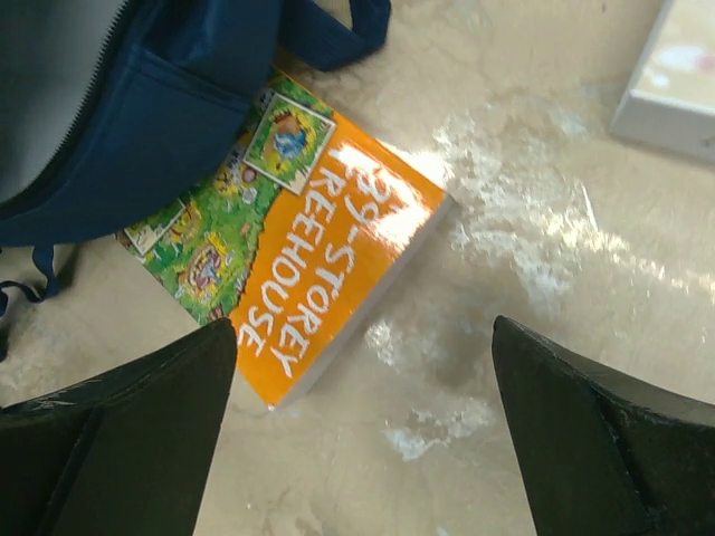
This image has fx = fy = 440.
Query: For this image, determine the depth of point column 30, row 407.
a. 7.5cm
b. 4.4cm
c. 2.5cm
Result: a.
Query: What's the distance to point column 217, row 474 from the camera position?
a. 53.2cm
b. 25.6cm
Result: b.
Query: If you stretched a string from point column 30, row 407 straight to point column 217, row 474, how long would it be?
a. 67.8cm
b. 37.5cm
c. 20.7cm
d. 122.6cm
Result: c.
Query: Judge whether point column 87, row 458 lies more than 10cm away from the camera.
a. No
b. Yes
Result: a.
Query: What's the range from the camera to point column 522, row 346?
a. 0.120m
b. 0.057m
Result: a.
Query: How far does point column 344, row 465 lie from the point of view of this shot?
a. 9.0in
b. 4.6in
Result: a.
